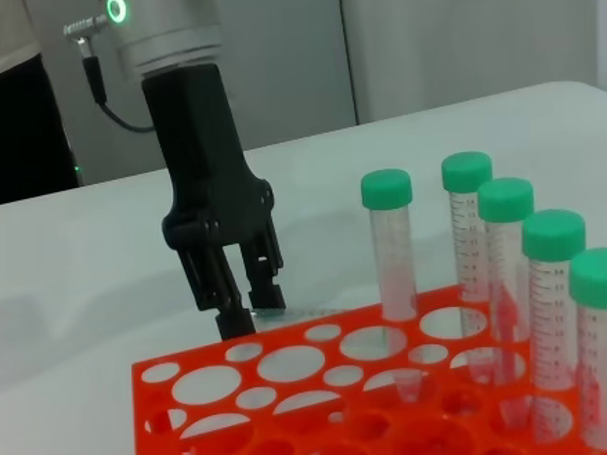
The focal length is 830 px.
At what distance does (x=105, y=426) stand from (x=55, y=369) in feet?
0.24

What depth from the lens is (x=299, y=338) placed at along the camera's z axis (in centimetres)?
33.9

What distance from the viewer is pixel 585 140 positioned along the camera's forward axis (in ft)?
2.35

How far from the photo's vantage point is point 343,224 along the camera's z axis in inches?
24.50

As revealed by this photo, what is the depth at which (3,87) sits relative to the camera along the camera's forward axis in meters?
1.39

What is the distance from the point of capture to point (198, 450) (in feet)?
0.96

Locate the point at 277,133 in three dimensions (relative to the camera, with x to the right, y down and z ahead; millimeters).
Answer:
(-75, -269, 2403)

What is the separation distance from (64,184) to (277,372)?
50.48 inches

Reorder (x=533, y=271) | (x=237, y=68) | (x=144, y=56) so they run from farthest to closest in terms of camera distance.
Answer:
1. (x=237, y=68)
2. (x=144, y=56)
3. (x=533, y=271)

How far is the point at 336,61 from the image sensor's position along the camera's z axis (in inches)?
92.58

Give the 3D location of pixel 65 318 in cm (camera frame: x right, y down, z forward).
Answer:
(-15.4, 5.9, 54.5)

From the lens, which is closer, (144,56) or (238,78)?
(144,56)

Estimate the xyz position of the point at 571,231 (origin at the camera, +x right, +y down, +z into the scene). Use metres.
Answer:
(0.085, 0.001, 0.265)

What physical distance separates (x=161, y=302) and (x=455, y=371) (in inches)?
11.07

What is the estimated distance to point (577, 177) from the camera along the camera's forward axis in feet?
2.12

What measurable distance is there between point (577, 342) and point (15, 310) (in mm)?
404

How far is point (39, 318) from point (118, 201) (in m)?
0.19

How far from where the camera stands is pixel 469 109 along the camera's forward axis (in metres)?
0.83

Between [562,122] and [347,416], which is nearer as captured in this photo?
[347,416]

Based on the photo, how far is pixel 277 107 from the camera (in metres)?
2.38

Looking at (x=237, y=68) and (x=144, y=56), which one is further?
(x=237, y=68)

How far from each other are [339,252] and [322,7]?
181.1 cm

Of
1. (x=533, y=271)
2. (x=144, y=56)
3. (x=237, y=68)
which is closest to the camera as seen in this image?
(x=533, y=271)
